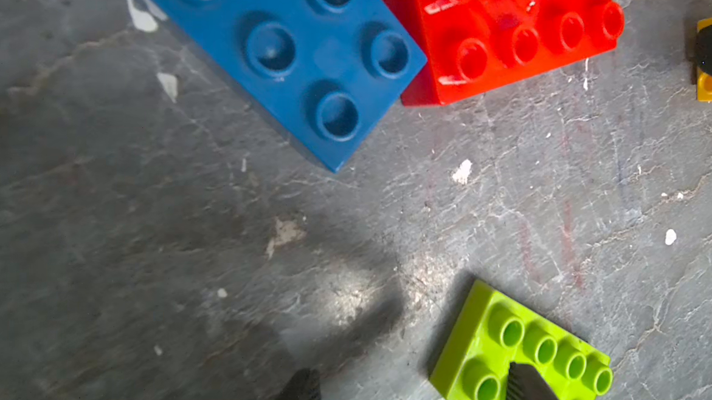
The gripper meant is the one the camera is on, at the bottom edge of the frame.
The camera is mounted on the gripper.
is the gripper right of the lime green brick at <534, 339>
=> No.
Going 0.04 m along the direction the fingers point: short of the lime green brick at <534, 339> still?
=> No.
